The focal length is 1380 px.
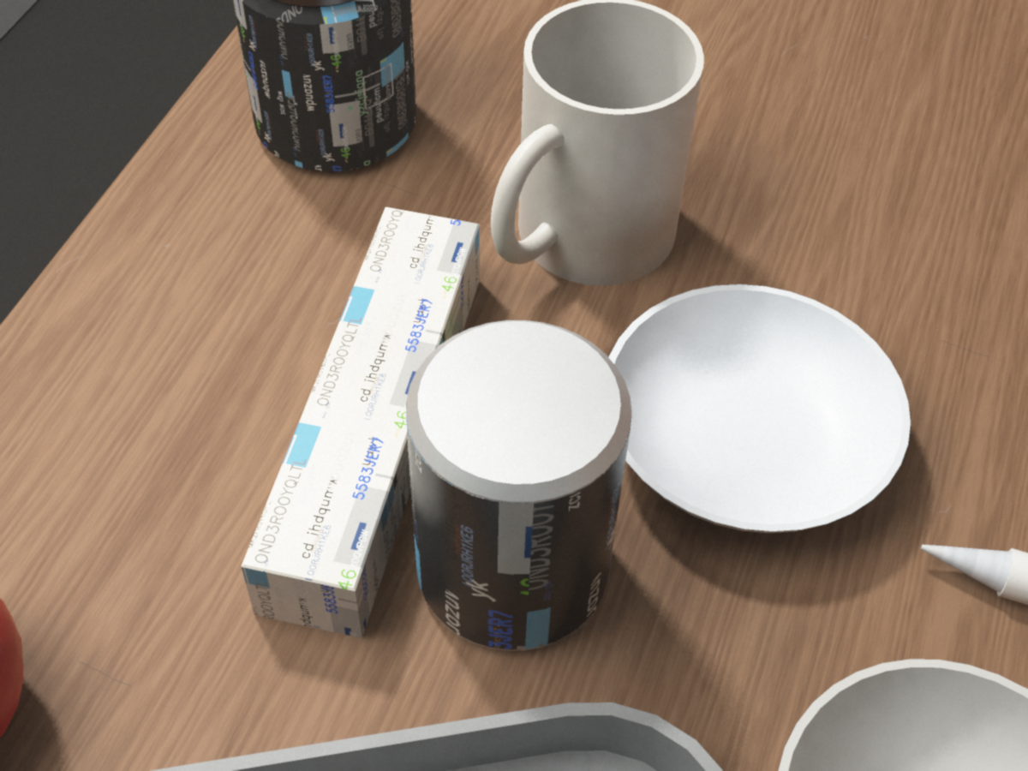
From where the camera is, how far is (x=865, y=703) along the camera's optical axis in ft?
1.56

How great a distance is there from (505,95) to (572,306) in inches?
5.69

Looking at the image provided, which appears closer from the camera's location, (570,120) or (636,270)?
(570,120)

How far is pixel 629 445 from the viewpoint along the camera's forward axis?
54.8cm

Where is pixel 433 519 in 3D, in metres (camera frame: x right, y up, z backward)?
(-0.027, -0.045, -0.461)

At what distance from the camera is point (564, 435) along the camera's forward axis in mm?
439

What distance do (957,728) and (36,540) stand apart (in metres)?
0.35

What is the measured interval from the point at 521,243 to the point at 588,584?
0.552ft

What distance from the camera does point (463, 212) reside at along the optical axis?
0.65m

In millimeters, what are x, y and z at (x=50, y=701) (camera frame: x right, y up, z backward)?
(-168, -114, -498)

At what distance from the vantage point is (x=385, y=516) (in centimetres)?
51.3

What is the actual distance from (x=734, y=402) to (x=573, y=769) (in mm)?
177

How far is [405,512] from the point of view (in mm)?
549

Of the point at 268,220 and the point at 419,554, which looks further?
the point at 268,220

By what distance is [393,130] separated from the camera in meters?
0.66

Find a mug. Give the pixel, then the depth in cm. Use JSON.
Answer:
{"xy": [596, 155], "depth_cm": 56.3}

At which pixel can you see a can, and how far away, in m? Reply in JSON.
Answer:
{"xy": [516, 481], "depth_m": 0.428}

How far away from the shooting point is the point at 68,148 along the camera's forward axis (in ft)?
5.76

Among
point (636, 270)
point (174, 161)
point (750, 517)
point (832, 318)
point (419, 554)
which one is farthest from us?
point (174, 161)
